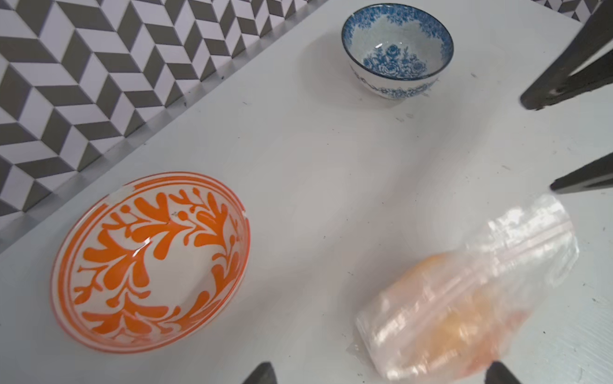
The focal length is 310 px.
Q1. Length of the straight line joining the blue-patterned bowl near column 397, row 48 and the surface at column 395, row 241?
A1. roughly 23.1 centimeters

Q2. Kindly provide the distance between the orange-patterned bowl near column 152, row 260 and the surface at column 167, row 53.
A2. roughly 20.3 centimeters

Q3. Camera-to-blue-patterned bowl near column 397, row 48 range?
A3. roughly 36.5 centimeters

